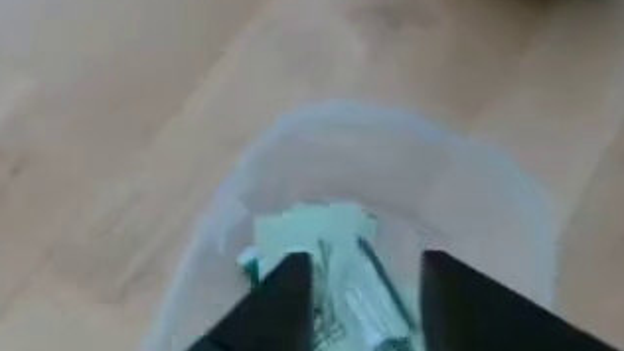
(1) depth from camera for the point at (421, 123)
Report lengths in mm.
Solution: 242
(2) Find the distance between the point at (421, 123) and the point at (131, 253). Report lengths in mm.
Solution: 115
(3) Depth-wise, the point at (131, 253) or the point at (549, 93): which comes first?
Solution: point at (131, 253)
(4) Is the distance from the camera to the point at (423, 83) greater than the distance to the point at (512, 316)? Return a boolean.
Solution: true
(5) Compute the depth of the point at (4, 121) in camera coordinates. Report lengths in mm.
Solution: 229
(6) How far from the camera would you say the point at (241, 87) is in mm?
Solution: 242
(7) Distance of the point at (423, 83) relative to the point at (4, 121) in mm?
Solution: 156
